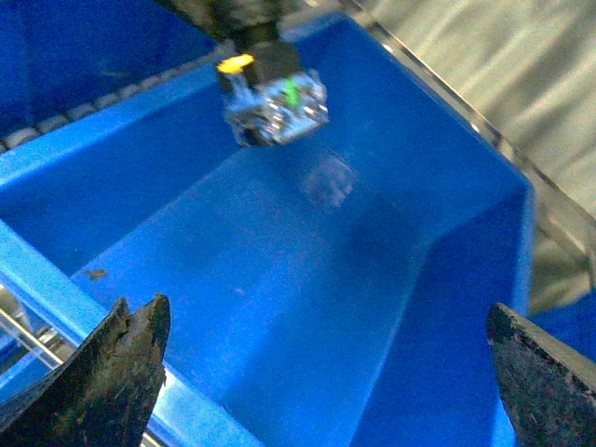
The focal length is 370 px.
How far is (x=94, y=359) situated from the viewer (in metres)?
0.075

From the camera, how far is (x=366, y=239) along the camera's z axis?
1.821 ft

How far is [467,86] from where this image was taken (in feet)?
3.240

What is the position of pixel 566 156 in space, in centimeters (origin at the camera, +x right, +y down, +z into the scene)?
(70.2, -18.6, 96.1)

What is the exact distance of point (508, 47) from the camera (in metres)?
0.907

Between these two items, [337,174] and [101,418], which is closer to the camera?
[101,418]

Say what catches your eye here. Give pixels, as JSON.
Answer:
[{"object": "small yellow-capped push-button switch", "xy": [272, 98]}, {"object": "metal strip", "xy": [438, 88]}, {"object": "large deep blue plastic bin", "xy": [438, 280]}]

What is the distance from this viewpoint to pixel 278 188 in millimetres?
521

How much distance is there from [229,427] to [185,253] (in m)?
0.249

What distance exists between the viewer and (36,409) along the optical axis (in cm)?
6.4

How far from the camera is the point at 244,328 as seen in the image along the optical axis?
1.264ft

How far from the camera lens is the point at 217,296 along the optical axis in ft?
1.278

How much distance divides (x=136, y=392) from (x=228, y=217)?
0.379 metres

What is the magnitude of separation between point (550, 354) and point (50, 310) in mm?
187

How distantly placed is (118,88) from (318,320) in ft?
1.294

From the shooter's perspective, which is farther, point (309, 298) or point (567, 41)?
point (567, 41)

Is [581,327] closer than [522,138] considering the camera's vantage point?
Yes

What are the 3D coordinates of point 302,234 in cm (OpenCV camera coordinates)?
(0.5, 0.8, 49.9)
